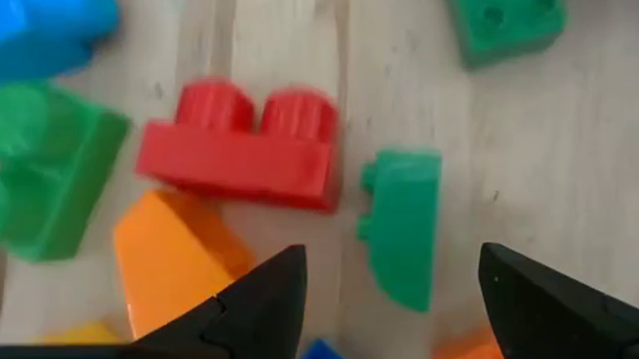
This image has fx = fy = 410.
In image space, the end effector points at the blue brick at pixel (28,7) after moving up.
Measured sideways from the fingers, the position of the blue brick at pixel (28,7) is 12.6 centimeters to the left.
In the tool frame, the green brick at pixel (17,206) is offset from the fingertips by 12.4 centimeters to the left, 0.2 centimeters up and 3.1 centimeters forward.
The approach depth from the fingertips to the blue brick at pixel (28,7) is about 6.2 centimeters.
